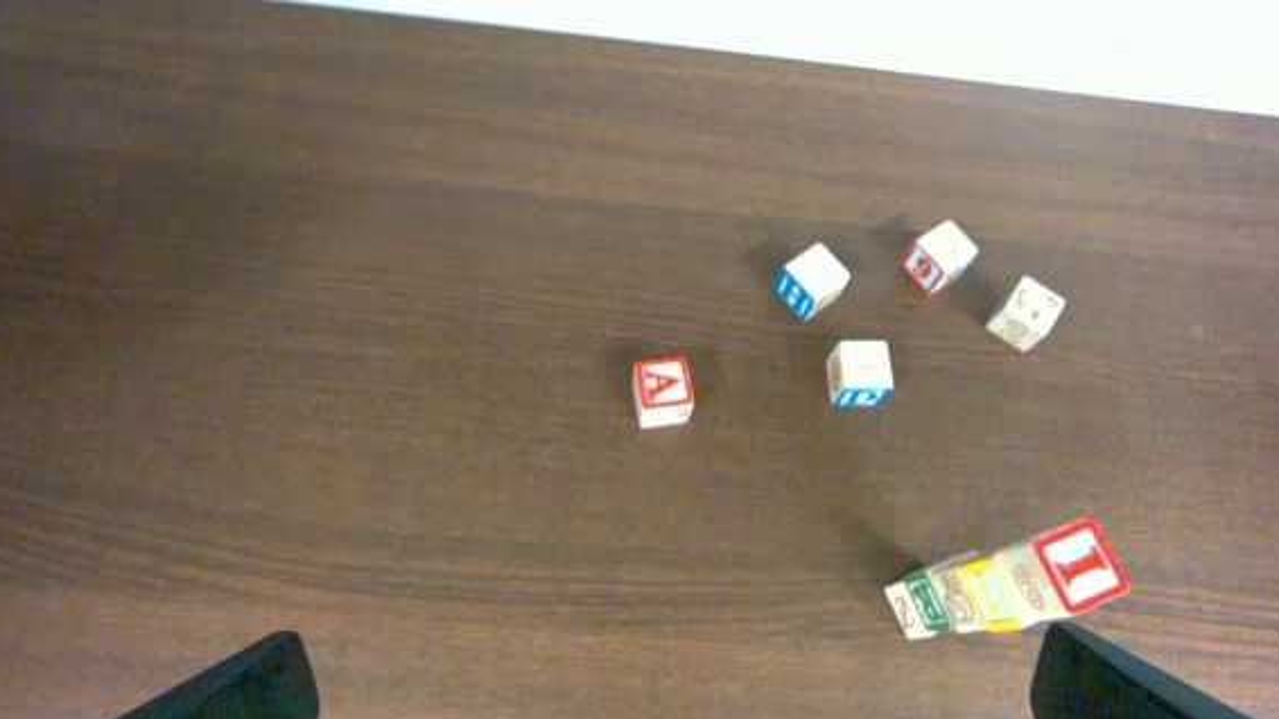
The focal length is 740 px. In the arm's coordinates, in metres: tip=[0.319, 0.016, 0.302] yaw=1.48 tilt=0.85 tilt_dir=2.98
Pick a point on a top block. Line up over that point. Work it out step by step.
Top block: pixel (816, 274)
Spot straight below the gripper: (626, 700)
Error right in the picture: about 0.106 m
Error up in the picture: about 0.247 m
Picture right, in the arm's axes = (cos(yaw), sin(yaw)) = (cos(1.48), sin(1.48)) = (0.091, 0.996)
Picture up, in the arm's axes = (-sin(yaw), cos(yaw)) = (-0.996, 0.091)
Move = error right * picture right + error up * picture up = 0.106 * (0.091, 0.996) + 0.247 * (-0.996, 0.091) = (-0.236, 0.128) m
New position = tip + move = (0.319, 0.016) + (-0.236, 0.128) = (0.083, 0.144) m
Length of the move = sqrt((-0.236)^2 + 0.128^2) = 0.268 m
Lined up already (within 0.02 m)? 0.268 >= 0.02, so no
